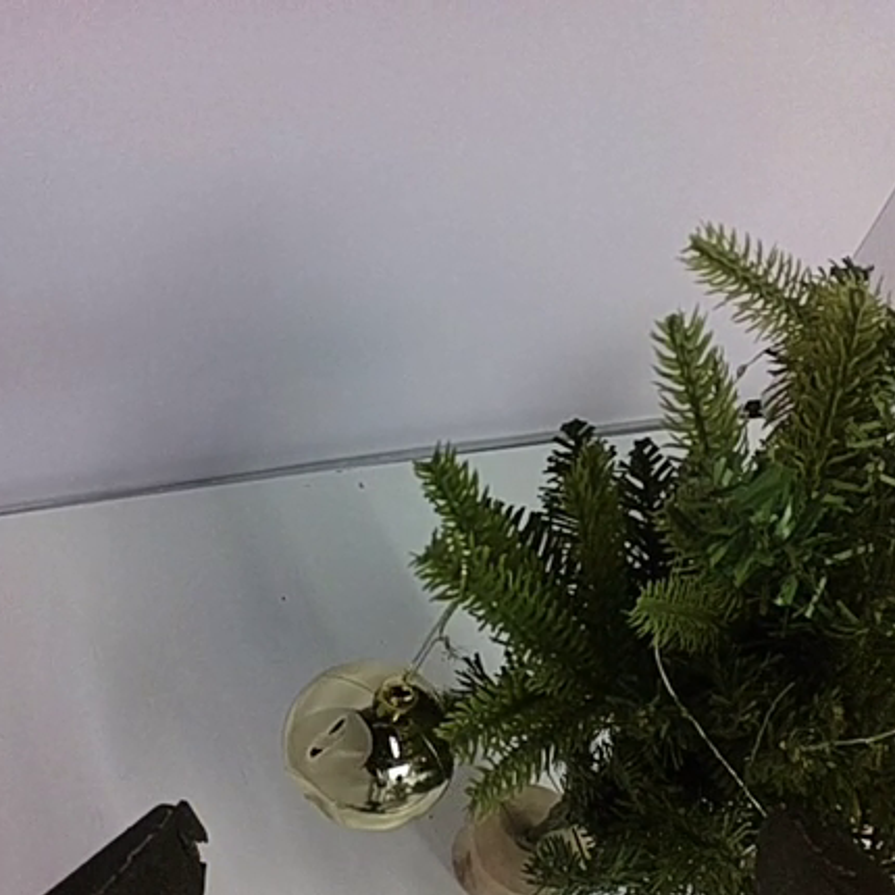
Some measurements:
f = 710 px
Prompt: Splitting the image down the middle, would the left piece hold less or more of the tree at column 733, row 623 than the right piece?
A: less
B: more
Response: A

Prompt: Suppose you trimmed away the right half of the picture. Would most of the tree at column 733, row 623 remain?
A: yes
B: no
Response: B

